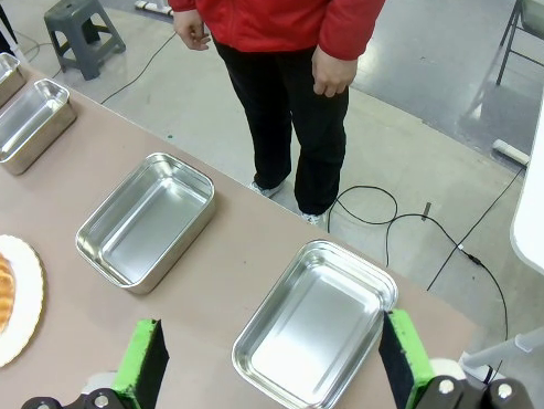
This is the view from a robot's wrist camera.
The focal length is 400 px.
The spot at pixel (372,186) is at a depth of 5.3 ft.
The spot at pixel (187,304) is at a depth of 1.6 ft.
The spot at pixel (253,125) is at a depth of 4.2 ft.
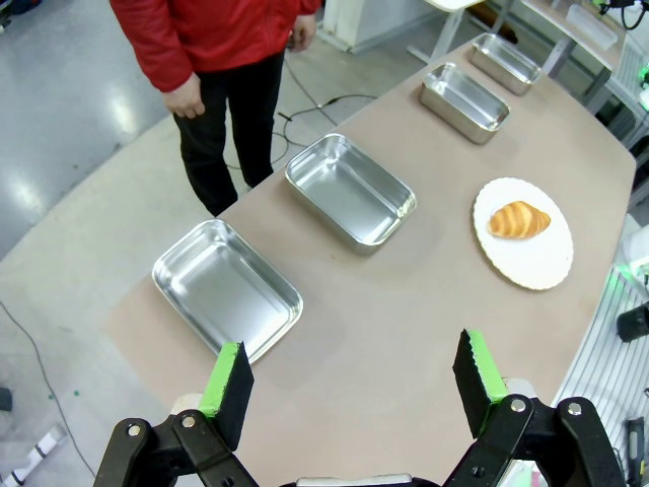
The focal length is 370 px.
The spot at pixel (413,213) is at a depth of 2.0 ft.
The spot at pixel (397,76) is at a depth of 6.7 ft.
The spot at pixel (616,339) is at a depth of 2.3 ft.
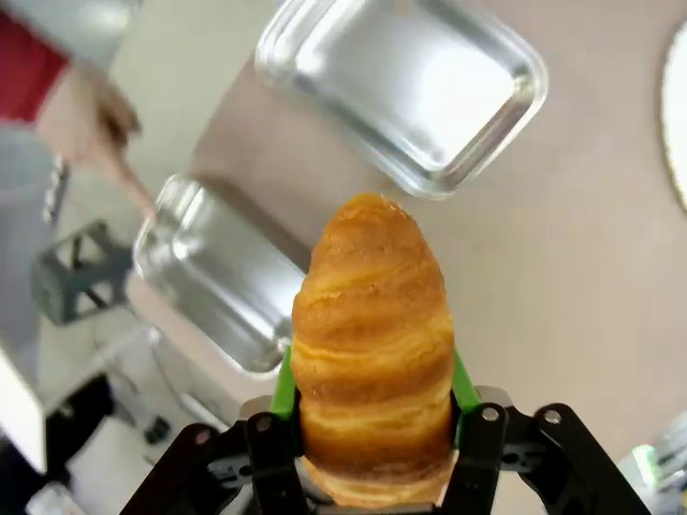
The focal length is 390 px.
The spot at pixel (230,233) is at a depth of 1.2 ft.
The spot at pixel (85,311) is at a depth of 5.3 ft.
The spot at pixel (613,458) is at a depth of 1.1 ft.
